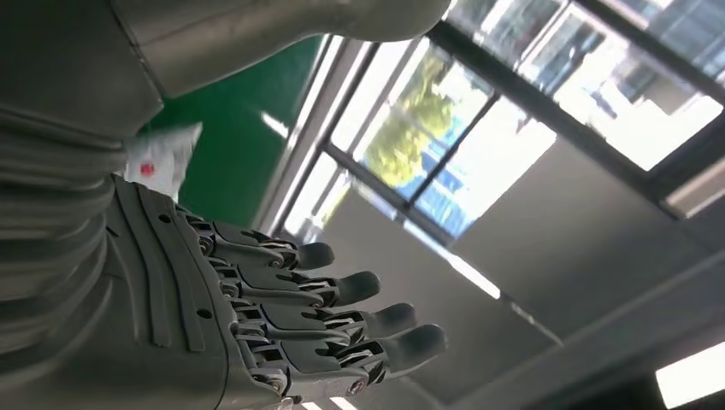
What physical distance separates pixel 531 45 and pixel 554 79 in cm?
24.7

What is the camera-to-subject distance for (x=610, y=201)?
7.361 ft

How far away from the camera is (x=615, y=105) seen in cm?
211.0

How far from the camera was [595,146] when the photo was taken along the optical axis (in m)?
2.19

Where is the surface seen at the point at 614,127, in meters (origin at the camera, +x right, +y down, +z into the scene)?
(1.485, -0.482, 2.147)

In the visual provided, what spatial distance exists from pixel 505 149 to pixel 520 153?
96mm

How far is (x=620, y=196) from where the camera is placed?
7.272 ft

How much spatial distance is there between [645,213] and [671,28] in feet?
3.33

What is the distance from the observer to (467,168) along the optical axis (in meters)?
2.59

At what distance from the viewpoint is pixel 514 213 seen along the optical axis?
8.169 feet

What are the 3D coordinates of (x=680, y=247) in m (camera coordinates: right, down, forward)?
(1.926, 0.229, 2.201)

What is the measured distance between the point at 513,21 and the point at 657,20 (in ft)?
2.33

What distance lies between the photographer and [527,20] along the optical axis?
2.15m

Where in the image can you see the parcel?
(165, 154)

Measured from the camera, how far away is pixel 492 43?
2264mm
